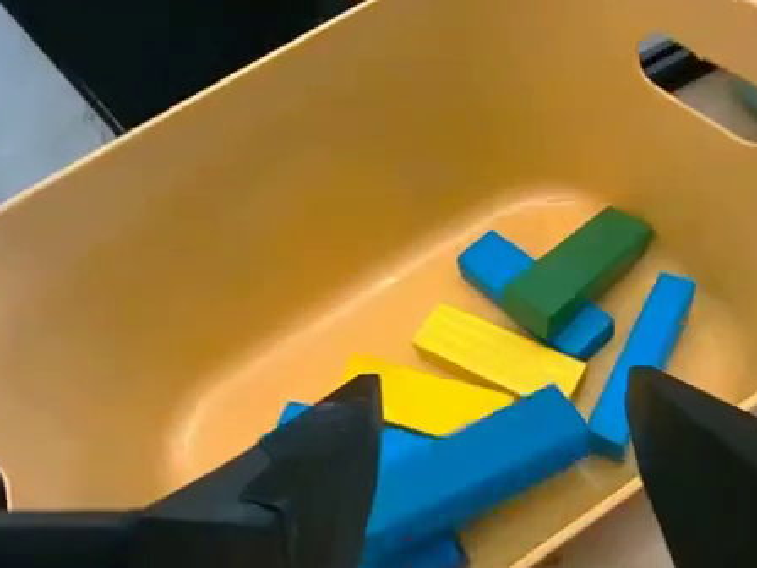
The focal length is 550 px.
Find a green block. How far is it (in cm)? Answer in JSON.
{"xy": [577, 271], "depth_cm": 23.3}
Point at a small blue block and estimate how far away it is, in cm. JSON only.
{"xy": [479, 465], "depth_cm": 18.8}
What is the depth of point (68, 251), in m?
0.199
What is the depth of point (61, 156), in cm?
189.7
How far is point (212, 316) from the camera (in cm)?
24.8
